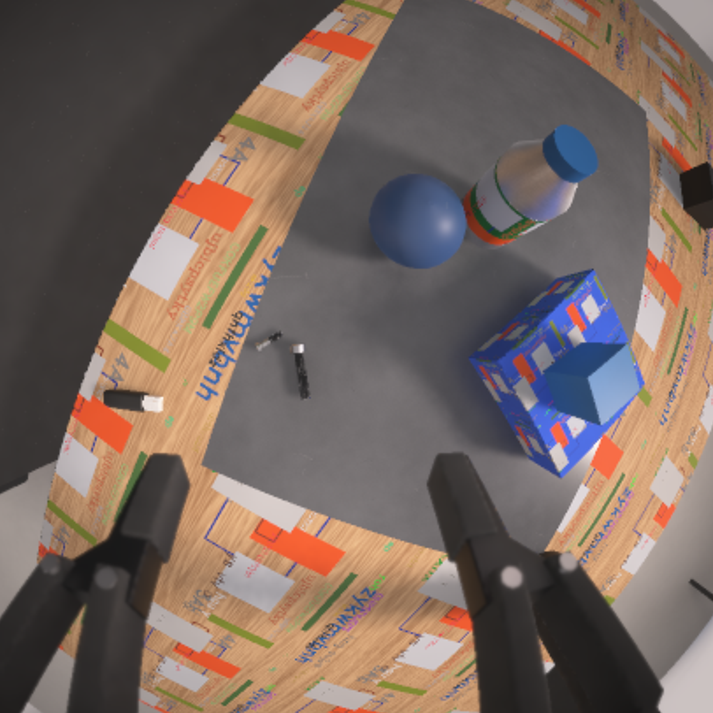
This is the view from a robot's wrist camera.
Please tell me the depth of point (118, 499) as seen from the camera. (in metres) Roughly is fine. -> about 0.25 m
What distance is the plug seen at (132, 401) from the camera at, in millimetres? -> about 234 mm
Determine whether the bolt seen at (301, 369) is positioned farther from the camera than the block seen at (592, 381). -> yes
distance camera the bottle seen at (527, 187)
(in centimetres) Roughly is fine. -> about 17 cm
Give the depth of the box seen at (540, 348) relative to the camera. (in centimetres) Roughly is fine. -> about 22 cm
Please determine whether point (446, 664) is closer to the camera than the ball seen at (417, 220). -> no
